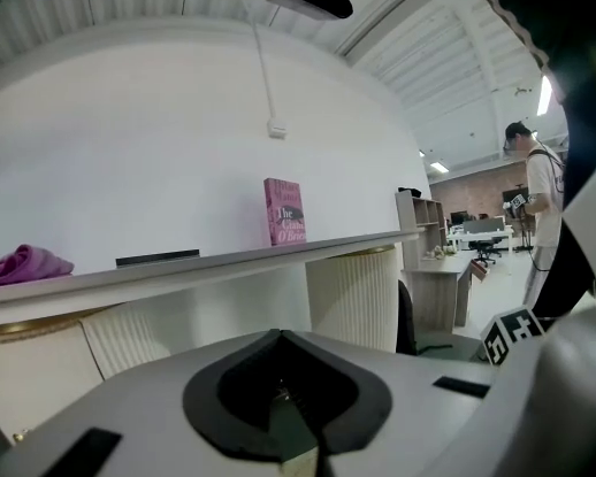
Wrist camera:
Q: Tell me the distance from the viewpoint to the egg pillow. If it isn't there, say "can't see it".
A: can't see it
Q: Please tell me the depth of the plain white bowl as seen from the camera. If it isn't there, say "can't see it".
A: can't see it
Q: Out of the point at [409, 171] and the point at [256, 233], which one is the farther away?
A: Of the point at [409, 171] and the point at [256, 233], the one sitting further away is the point at [409, 171].
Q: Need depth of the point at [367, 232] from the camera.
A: From the viewpoint of this photo, the point at [367, 232] is 108.6 cm away.
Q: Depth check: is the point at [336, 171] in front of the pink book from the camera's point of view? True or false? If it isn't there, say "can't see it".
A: false
